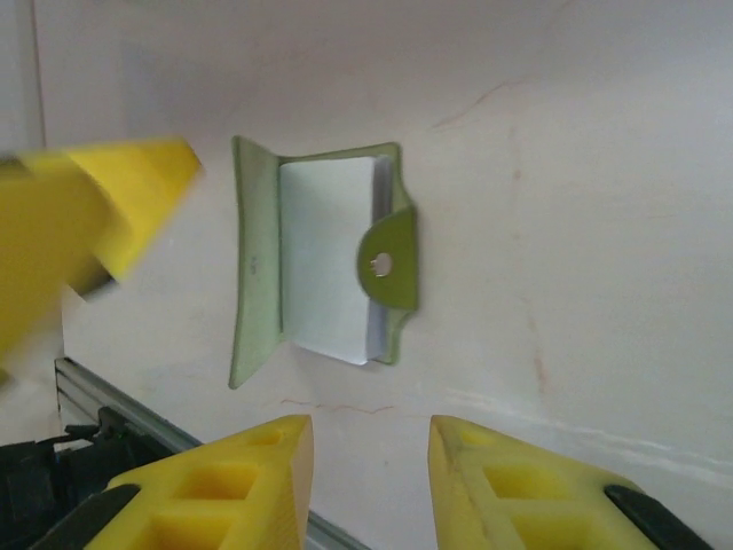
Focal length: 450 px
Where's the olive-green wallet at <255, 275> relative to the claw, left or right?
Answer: left
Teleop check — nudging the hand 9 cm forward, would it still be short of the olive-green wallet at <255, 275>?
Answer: yes
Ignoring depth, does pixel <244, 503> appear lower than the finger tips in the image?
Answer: yes
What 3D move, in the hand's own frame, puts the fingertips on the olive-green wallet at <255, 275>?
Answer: 5.7 cm left, 3.0 cm down, 13.2 cm forward
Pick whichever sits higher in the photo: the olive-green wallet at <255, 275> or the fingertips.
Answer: the olive-green wallet at <255, 275>
